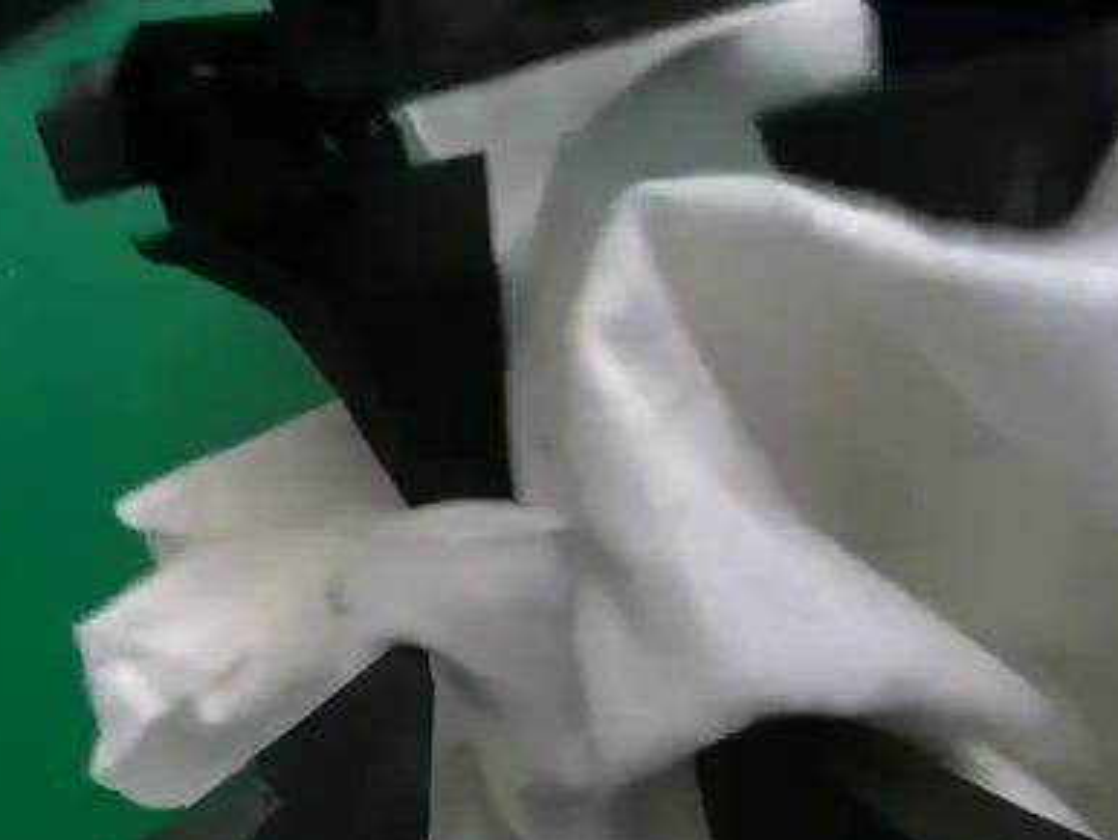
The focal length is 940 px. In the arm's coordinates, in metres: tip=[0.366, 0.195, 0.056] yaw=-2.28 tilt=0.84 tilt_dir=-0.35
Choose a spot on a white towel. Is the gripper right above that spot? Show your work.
White towel: at (551, 725)
Spot straight below the gripper: (558, 684)
Gap right in the picture ≈ -0.002 m
Gap up in the picture ≈ -0.003 m
Picture right, in the arm's axes = (cos(yaw), sin(yaw)) = (cos(-2.28), sin(-2.28)) = (-0.651, -0.759)
Picture up, in the arm's axes = (-sin(yaw), cos(yaw)) = (0.759, -0.651)
Move = gap right · picture right + gap up · picture up = -0.002 · (-0.651, -0.759) + (-0.003) · (0.759, -0.651) = (-0.001, 0.003) m
New position = tip + move = (0.366, 0.195) + (-0.001, 0.003) = (0.365, 0.198) m
Length of the move = √((-0.001)² + 0.003²) = 0.003 m
Lined up (within 0.02 m)? 0.003 < 0.02, so yes
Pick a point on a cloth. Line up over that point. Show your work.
Cloth: at (928, 435)
Spot straight below the gripper: (558, 684)
Gap right in the picture ≈ 0.043 m
Gap up in the picture ≈ 0.021 m
Picture right, in the arm's axes = (cos(yaw), sin(yaw)) = (cos(-2.28), sin(-2.28)) = (-0.651, -0.759)
Picture up, in the arm's axes = (-sin(yaw), cos(yaw)) = (0.759, -0.651)
Move = gap right · picture right + gap up · picture up = 0.043 · (-0.651, -0.759) + 0.021 · (0.759, -0.651) = (-0.012, -0.046) m
New position = tip + move = (0.366, 0.195) + (-0.012, -0.046) = (0.354, 0.149) m
Length of the move = √((-0.012)² + (-0.046)²) = 0.048 m
Lined up to begin with (within 0.02 m)? 0.048 ≥ 0.02, so no
